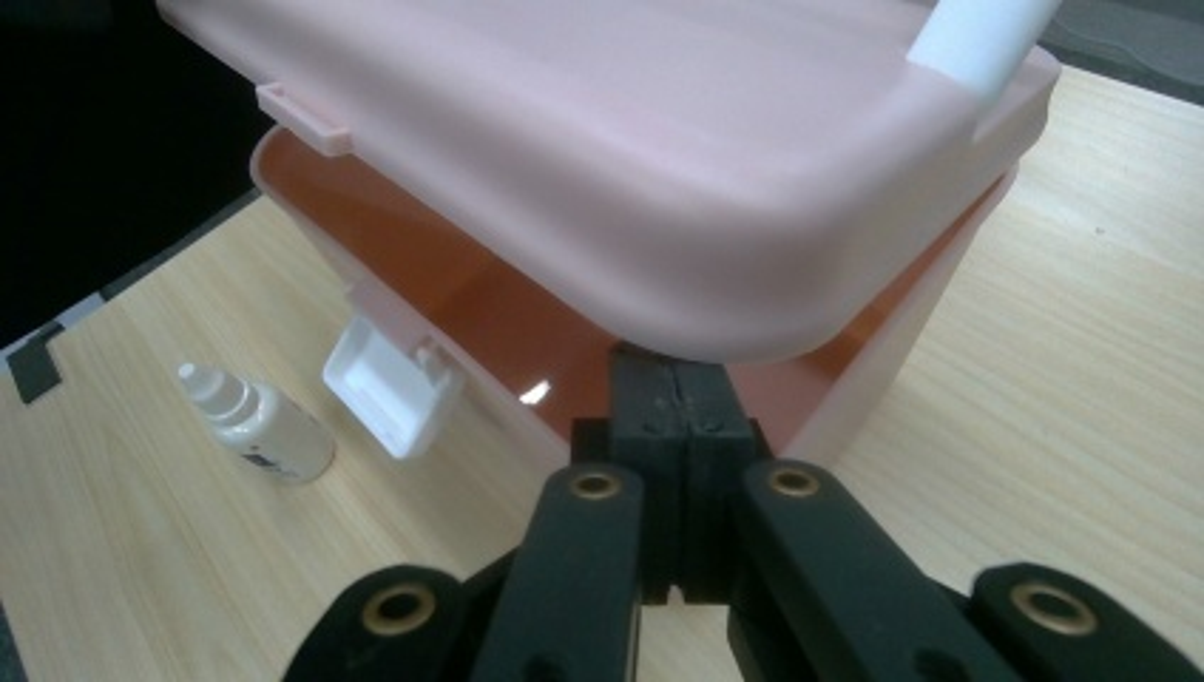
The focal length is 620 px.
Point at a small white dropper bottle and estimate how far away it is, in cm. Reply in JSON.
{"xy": [262, 424], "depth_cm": 25.1}
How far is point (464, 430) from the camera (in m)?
0.293
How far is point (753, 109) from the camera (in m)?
0.087
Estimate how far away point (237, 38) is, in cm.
16.2
